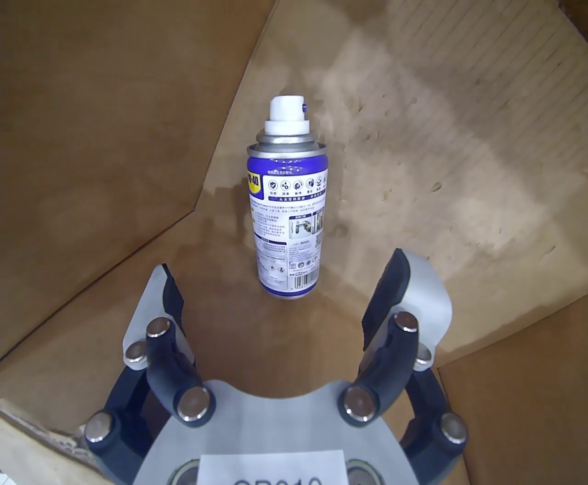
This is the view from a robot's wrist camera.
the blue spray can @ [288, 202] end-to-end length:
4.5 in
